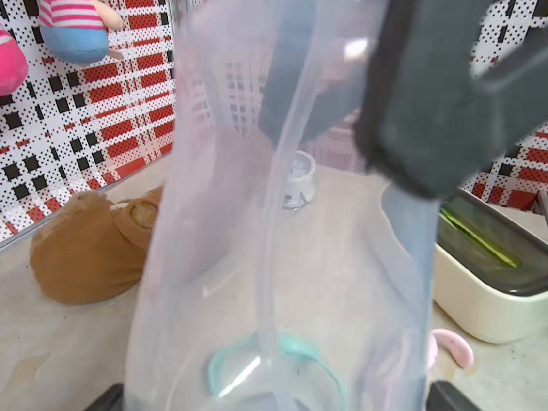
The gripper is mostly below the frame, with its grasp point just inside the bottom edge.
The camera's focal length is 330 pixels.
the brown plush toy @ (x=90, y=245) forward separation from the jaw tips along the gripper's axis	24 centimeters
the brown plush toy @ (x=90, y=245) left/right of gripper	Left
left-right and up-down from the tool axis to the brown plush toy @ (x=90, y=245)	Left: 20 centimeters, down: 10 centimeters
